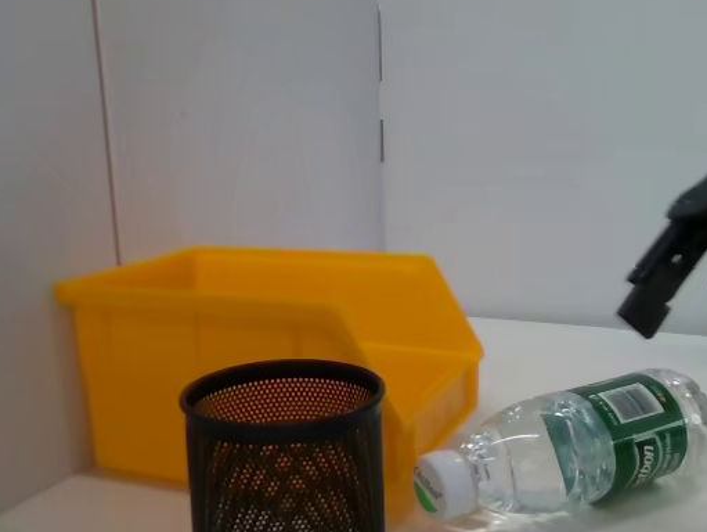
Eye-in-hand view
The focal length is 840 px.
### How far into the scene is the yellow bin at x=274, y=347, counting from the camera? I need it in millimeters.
435 mm

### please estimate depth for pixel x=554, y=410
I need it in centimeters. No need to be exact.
43 cm

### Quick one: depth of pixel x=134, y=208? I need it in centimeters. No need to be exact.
55 cm

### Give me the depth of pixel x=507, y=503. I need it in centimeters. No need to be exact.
41 cm

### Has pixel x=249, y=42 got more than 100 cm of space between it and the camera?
No

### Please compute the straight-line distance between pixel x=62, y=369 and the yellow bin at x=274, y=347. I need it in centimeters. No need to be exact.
15 cm

